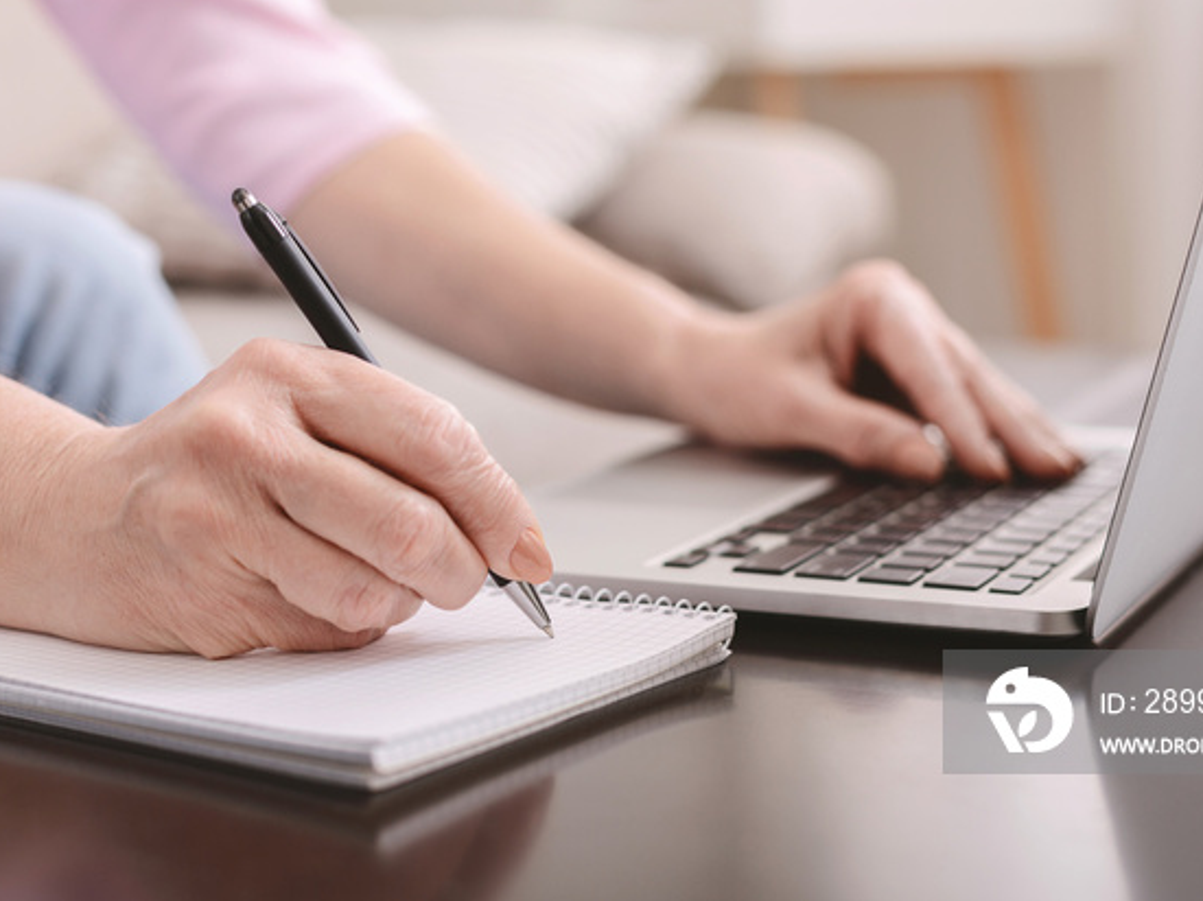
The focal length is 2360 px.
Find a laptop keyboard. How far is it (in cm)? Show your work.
Position in the image: (926, 532)
Endpoints: (668, 563), (1110, 515)
Span in the image = √((1110 - 668)² + (563 - 515)²) = 445 px
Actual span ≈ 12.6 cm
Depth = focal length · actual span / span in the image = 2360 · 12.6 / 445 = 66.8 cm
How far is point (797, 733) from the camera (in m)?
0.548
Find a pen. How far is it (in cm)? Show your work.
Position in the image: (335, 329)
Endpoints: (239, 189), (554, 635)
Span in the image = √((554 - 239)² + (635 - 189)²) = 546 px
Actual span ≈ 13.1 cm
Depth = focal length · actual span / span in the image = 2360 · 13.1 / 546 = 56.6 cm
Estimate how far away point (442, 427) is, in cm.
55.0
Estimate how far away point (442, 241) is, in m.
0.887
